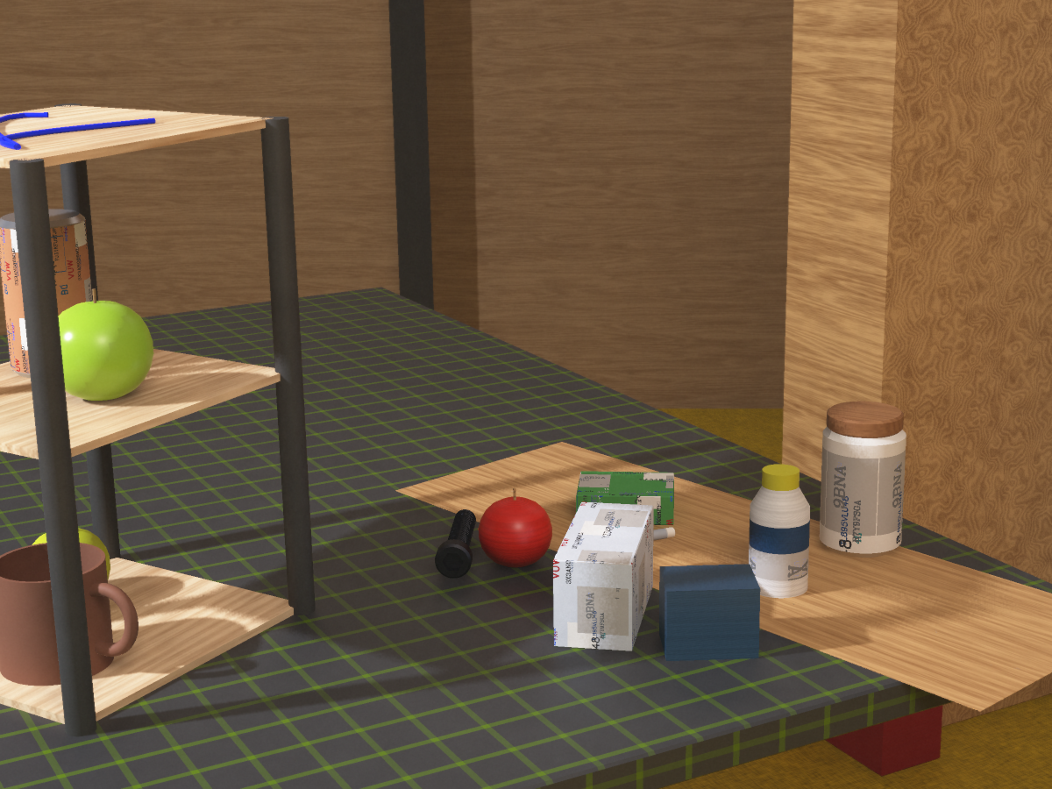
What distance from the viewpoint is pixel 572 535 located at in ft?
4.42

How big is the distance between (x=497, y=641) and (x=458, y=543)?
142 mm

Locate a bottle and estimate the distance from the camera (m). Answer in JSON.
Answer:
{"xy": [779, 533], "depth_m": 1.387}

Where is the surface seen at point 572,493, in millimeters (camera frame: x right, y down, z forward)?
(45, 95, 1660)

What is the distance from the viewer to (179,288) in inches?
187.70

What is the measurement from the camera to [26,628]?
1241 millimetres

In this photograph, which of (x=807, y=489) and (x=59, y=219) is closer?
(x=59, y=219)

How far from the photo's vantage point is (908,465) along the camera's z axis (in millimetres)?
2736

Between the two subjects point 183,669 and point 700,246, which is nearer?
point 183,669

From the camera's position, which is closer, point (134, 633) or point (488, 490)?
point (134, 633)

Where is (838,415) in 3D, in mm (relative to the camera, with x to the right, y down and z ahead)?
(266, 18, 1467)

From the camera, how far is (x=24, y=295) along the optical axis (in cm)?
110.6

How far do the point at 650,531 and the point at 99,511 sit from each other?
47.5 cm

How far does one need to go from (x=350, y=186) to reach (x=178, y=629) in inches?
133.96

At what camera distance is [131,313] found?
1256 mm

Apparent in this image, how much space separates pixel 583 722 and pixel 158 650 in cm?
34.1

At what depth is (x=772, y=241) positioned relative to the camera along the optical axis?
4.64 metres

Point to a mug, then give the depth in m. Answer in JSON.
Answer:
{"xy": [36, 616], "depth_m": 1.238}

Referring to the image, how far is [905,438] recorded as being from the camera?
1471 millimetres
